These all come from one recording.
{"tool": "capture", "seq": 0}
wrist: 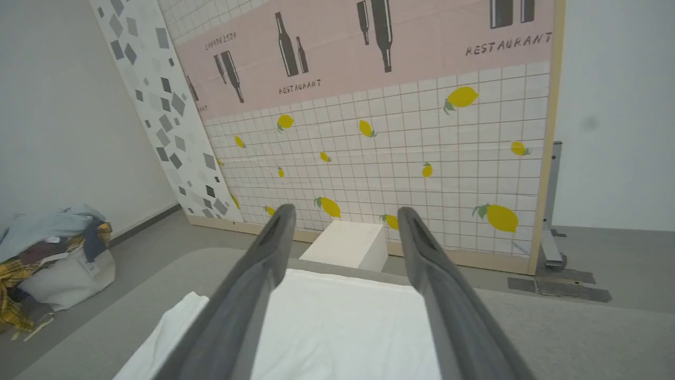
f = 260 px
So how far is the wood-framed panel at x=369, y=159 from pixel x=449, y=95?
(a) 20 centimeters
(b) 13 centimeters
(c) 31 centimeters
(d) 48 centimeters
(c)
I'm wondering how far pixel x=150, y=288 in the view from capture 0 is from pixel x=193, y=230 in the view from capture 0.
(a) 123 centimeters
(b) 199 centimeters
(a)
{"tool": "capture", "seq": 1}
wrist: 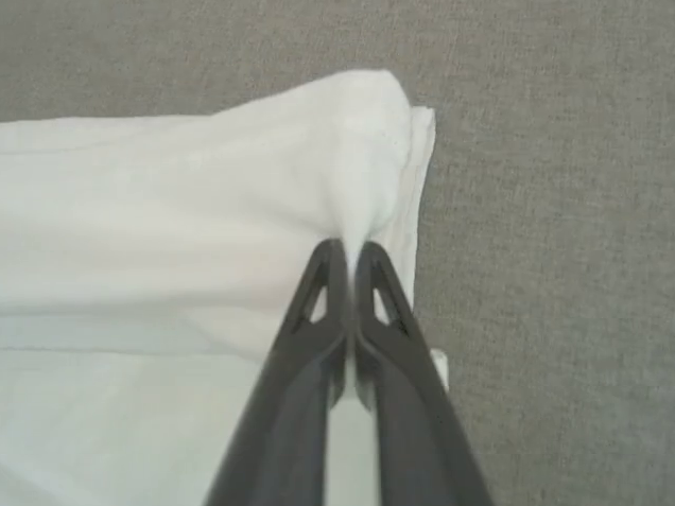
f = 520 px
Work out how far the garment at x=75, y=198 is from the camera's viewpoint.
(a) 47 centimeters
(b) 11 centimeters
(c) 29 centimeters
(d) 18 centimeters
(d)
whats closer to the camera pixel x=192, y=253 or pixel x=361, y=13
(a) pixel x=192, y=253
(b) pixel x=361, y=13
(a)
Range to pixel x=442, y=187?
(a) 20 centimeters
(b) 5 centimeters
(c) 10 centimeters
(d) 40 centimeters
(a)
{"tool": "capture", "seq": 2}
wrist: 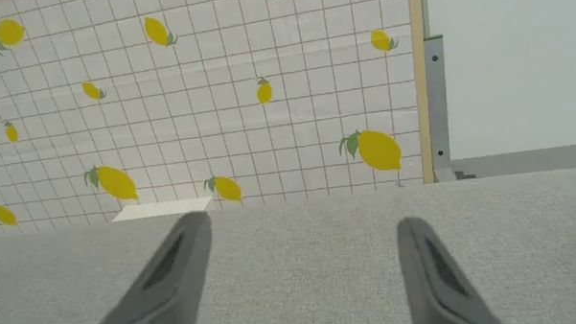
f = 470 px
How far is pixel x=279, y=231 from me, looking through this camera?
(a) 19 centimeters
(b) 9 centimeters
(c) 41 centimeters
(c)
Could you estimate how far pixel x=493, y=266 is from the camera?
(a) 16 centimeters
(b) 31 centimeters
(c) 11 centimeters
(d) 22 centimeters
(b)
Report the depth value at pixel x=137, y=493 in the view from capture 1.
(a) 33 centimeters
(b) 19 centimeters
(b)
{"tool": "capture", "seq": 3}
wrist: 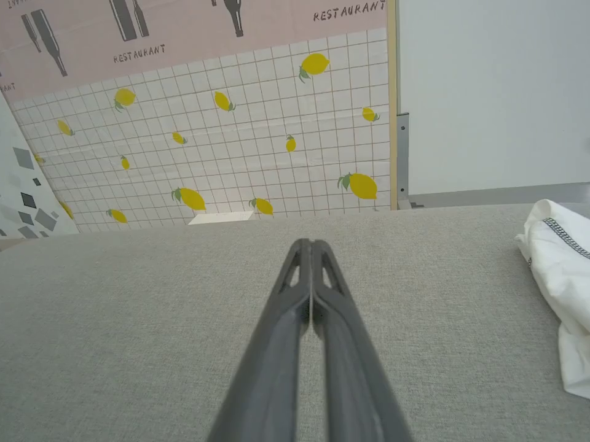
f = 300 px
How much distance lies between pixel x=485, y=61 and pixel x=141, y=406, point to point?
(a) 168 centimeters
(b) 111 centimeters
(b)
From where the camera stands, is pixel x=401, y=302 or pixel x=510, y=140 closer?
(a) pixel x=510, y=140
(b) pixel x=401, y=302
(b)
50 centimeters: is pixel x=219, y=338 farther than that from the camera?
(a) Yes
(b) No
(b)
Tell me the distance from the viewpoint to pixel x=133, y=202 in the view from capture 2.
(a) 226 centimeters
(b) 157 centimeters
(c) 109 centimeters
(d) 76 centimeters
(c)
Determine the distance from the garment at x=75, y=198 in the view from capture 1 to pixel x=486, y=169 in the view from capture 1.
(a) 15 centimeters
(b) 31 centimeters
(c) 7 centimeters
(a)
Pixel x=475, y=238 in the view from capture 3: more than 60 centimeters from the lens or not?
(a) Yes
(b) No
(b)
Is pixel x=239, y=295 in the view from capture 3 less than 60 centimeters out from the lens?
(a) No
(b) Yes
(b)
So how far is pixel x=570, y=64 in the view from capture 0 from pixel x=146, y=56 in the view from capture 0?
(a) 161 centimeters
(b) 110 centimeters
(a)
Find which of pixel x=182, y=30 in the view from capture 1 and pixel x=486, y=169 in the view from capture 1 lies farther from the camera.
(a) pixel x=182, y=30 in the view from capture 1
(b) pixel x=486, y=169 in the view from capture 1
(a)
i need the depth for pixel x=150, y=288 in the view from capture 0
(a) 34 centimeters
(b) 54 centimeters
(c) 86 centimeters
(b)
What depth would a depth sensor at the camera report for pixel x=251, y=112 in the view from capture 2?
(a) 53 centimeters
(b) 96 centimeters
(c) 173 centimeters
(b)
